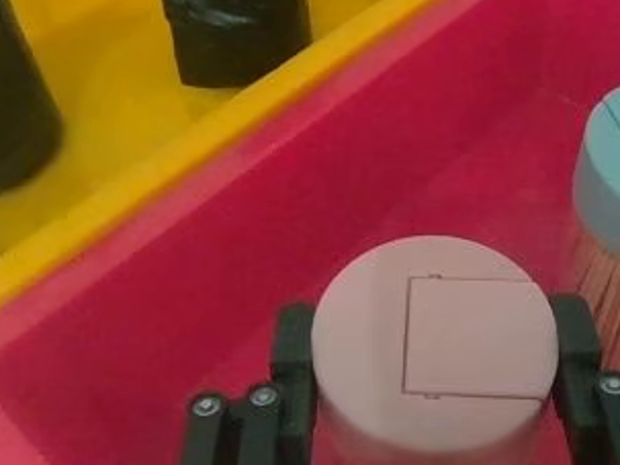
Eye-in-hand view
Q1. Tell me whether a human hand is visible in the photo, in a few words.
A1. No, none is visible.

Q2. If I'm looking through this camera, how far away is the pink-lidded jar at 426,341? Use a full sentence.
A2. The pink-lidded jar at 426,341 lies at roughly 15 centimeters from the camera.

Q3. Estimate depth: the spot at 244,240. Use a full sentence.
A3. The image puts the spot at 244,240 at a depth of 22 centimeters.

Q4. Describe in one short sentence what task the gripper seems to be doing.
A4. It seems to be grasping a round, pale pink-topped object, perhaps to move it between bins.

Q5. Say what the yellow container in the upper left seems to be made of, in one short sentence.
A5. It seems to be made of plastic.

